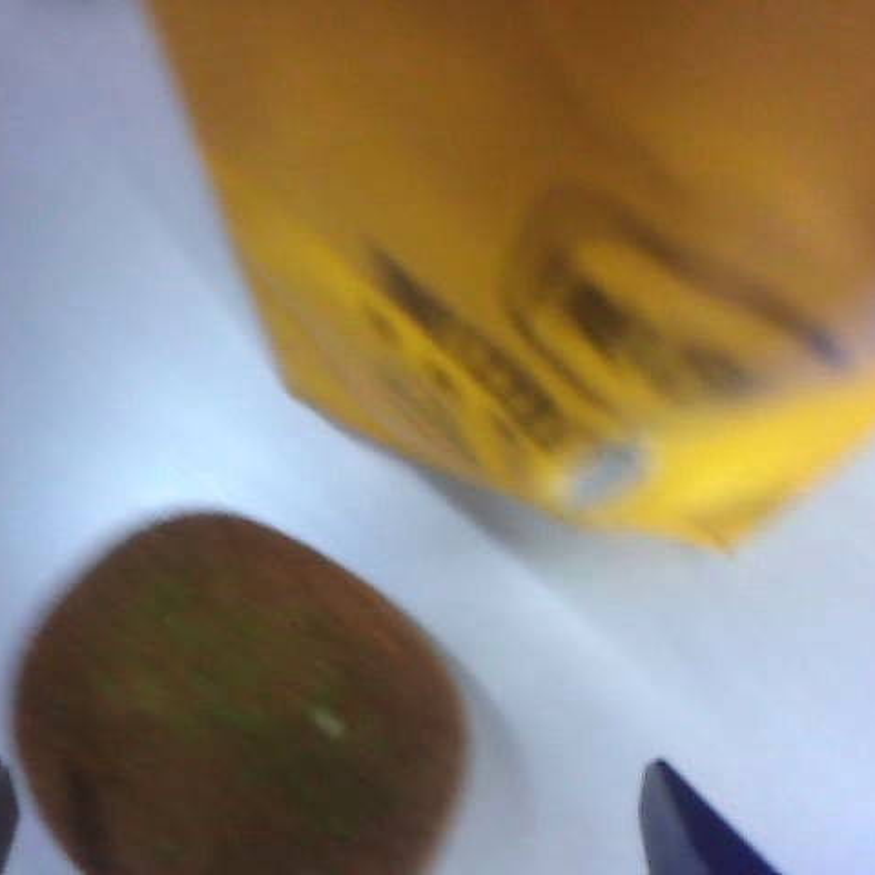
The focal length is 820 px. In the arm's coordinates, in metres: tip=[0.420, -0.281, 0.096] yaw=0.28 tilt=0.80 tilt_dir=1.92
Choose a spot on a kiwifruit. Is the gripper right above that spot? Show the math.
Kiwifruit: at (239, 702)
Going straight down, the gripper lands at: (347, 756)
Gap right in the picture ≈ -0.016 m
Gap up in the picture ≈ 0.007 m
Picture right, in the arm's axes = (cos(yaw), sin(yaw)) = (cos(0.28), sin(0.28)) = (0.961, 0.276)
Picture up, in the arm's axes = (-sin(yaw), cos(yaw)) = (-0.276, 0.961)
Move = gap right × picture right + gap up × picture up = -0.016 × (0.961, 0.276) + 0.007 × (-0.276, 0.961) = (-0.017, 0.002) m
New position = tip + move = (0.420, -0.281) + (-0.017, 0.002) = (0.403, -0.279) m
Distance to move = √((-0.017)² + 0.002²) = 0.017 m
Lined up (within 0.02 m)? 0.017 < 0.02, so yes
